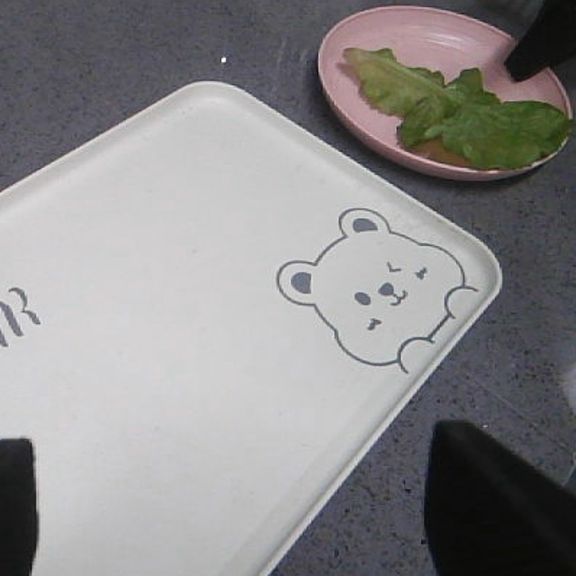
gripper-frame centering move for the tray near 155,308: Left: 3.8 cm; down: 8.8 cm.
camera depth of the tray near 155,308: 41.8 cm.
